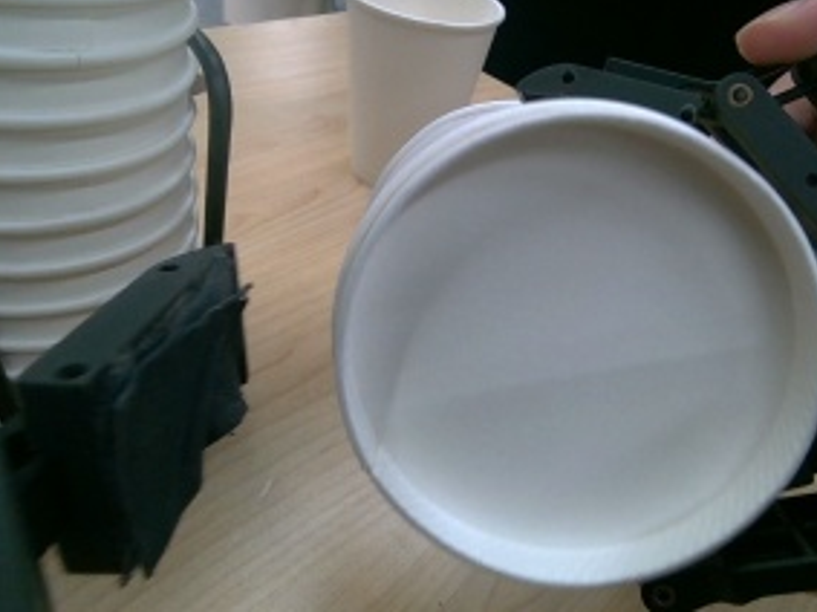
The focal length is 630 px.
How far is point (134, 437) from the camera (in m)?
0.068
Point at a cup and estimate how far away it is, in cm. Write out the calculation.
Location: (399, 90)
Endpoints: (351, 77), (481, 71)
Size in the image = sqrt((481 - 351)^2 + (77 - 71)^2) = 130 px
Actual size: about 7.1 cm
Distance = focal length * actual size / size in the image = 630 * 7.1 / 130 = 34.4 cm
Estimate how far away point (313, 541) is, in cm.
20.5
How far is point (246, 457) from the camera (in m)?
0.225
